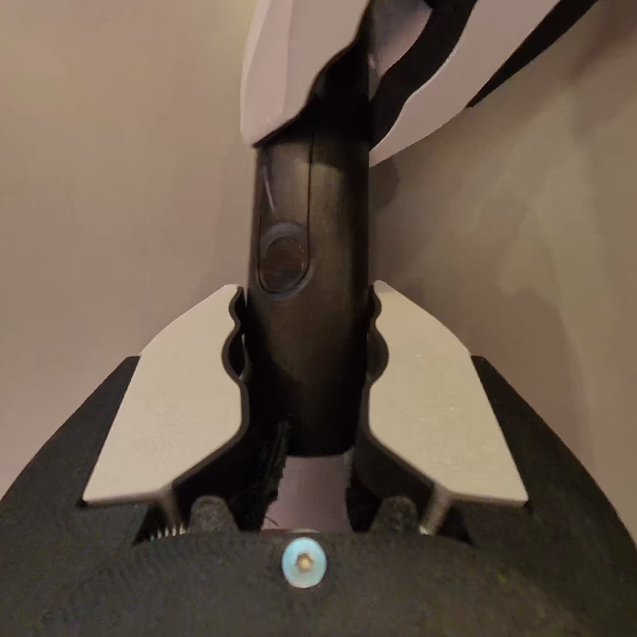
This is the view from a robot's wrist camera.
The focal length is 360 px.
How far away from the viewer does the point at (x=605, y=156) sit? 7.5 inches
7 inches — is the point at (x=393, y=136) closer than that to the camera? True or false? True
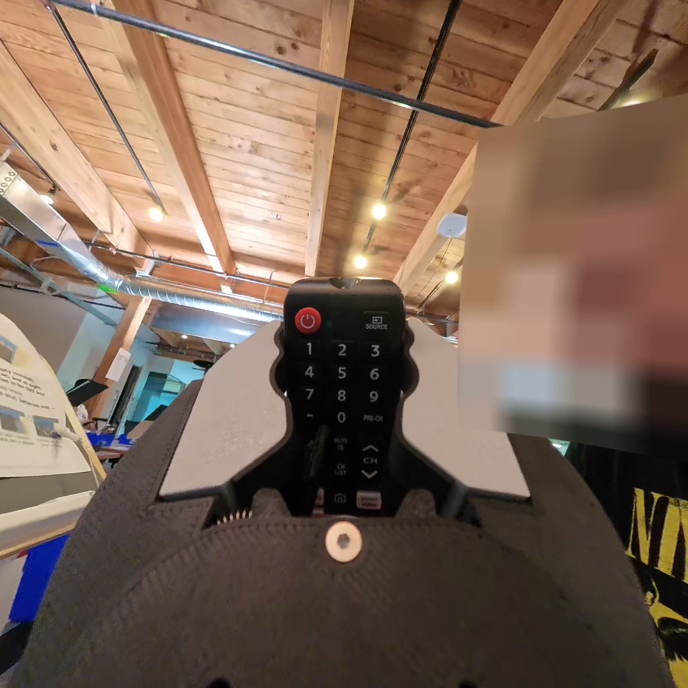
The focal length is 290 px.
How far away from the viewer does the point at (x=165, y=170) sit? 117.9 inches
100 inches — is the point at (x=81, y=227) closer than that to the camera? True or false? False
